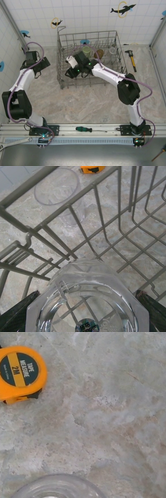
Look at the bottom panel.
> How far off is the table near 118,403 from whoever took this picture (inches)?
Its depth is about 11.3 in.
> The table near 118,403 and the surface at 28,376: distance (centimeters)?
Somewhere around 11.5 cm.
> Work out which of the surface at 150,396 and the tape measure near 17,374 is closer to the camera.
The tape measure near 17,374 is nearer.
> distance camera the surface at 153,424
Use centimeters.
Depth: 28.9 cm.
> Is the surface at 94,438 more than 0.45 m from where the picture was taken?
no
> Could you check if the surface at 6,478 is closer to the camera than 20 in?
yes
